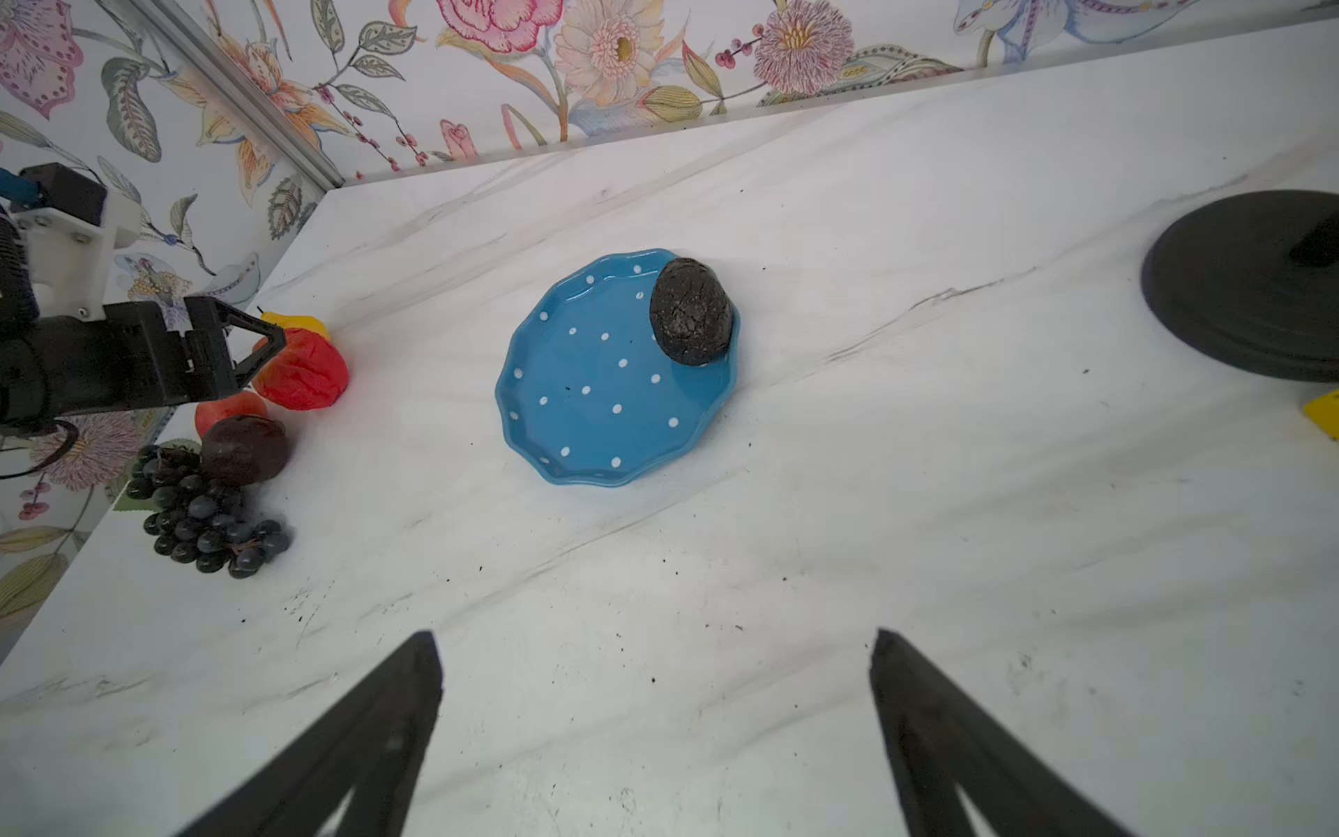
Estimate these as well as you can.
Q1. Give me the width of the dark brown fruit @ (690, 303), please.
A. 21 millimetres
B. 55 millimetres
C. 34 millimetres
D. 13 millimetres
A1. B.

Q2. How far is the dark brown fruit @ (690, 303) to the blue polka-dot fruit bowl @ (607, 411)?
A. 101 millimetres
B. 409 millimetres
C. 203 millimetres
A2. A.

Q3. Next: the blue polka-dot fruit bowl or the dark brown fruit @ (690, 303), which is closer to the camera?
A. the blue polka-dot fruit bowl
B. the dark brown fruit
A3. B.

